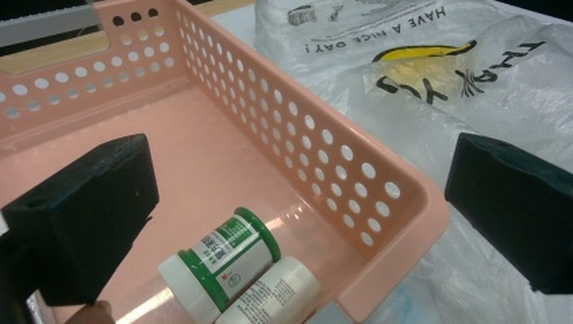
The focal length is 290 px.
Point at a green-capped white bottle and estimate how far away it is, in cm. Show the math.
Location: (220, 263)
Opposite edges: (178, 299), (267, 228)
Apparent size = √((267 − 178)² + (299 − 228)²) = 114 px
Actual size ≈ 5.4 cm
Distance = focal length × actual size / apparent size = 290 × 5.4 / 114 = 13.7 cm
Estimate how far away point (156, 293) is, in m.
0.170
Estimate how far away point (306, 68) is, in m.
0.328
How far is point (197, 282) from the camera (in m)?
0.139
